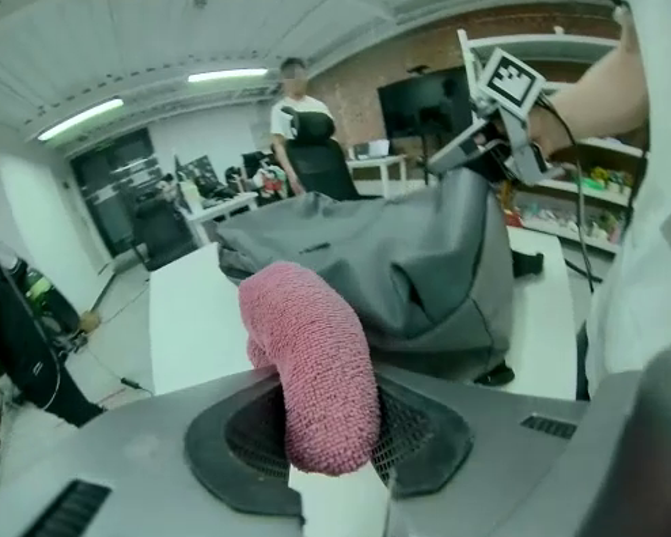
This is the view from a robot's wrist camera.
From the camera, how far is pixel (165, 237)?
Answer: Roughly 1877 mm.
Tell me if pixel (318, 226) is farther away than pixel (235, 89). Answer yes or no.
Answer: No.
Find the pink cloth. Give the pixel, then the depth in mm.
Answer: (310, 366), 58 mm
